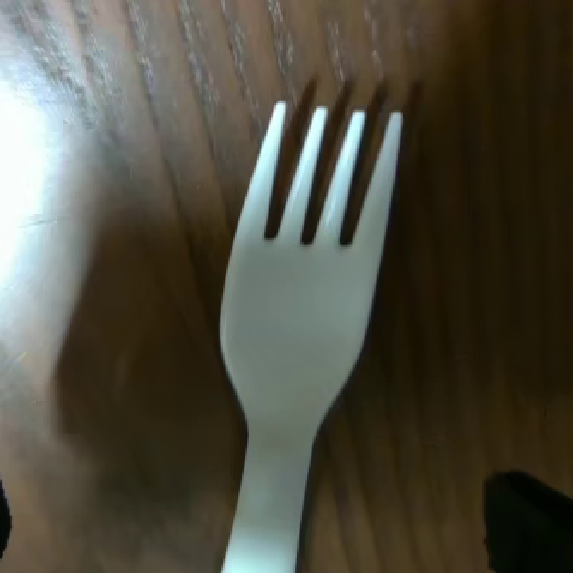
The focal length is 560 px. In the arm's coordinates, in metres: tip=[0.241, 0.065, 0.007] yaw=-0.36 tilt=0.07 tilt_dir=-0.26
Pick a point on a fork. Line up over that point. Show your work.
Fork: pixel (301, 285)
Spot straight below the gripper: (227, 426)
Offset right in the picture ≈ 0.013 m
Offset up in the picture ≈ 0.031 m
Picture right, in the arm's axes = (cos(yaw), sin(yaw)) = (cos(-0.36), sin(-0.36)) = (0.936, -0.352)
Picture up, in the arm's axes = (-sin(yaw), cos(yaw)) = (0.352, 0.936)
Move = offset right × picture right + offset up × picture up = 0.013 × (0.936, -0.352) + 0.031 × (0.352, 0.936) = (0.023, 0.024) m
Goal = tip + move = (0.241, 0.065) + (0.023, 0.024) = (0.264, 0.089) m
Length of the move = √(0.023² + 0.024²) = 0.033 m
Lined up to begin with (within 0.02 m)? 0.033 ≥ 0.02, so no
